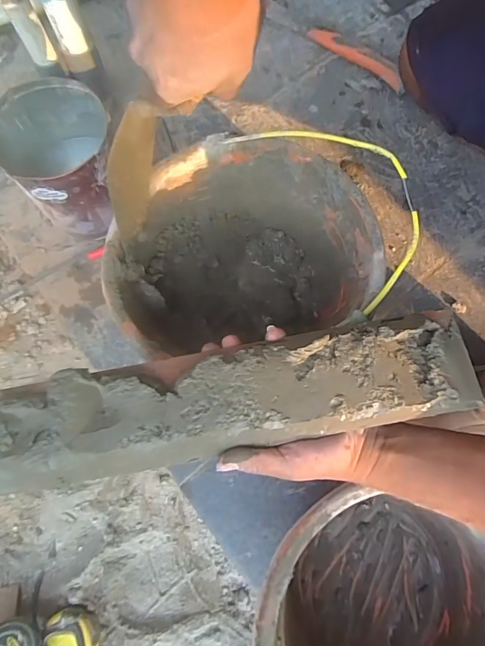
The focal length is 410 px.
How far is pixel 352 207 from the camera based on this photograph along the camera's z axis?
17.28 inches

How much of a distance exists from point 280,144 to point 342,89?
34.1 centimetres

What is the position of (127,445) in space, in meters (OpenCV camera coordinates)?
(-0.087, 0.092, 0.315)

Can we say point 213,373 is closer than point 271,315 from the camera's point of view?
Yes

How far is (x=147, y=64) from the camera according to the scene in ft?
0.813

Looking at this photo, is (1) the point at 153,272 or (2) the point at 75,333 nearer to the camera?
(1) the point at 153,272

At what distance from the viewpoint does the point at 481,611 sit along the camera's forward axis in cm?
44.7

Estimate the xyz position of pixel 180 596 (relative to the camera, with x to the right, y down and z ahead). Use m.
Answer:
(-0.085, 0.375, 0.580)

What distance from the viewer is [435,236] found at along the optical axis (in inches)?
24.52

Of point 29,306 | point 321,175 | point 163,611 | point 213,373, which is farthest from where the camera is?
point 29,306

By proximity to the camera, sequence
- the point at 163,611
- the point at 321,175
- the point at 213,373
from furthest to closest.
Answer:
the point at 163,611 → the point at 321,175 → the point at 213,373

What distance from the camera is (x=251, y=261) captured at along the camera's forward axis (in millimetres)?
575

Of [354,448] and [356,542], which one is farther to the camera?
[356,542]

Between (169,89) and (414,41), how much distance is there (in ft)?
1.281

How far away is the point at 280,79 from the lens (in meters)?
0.692

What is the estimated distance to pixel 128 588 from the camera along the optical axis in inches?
23.03

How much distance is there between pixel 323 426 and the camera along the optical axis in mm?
318

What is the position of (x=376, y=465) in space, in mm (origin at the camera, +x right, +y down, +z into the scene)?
(106, 112, 327)

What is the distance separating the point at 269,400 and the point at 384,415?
90mm

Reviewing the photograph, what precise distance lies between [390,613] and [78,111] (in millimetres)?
767

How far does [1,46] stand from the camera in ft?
2.376

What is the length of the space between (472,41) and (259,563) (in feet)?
2.219

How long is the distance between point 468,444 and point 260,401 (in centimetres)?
16.3
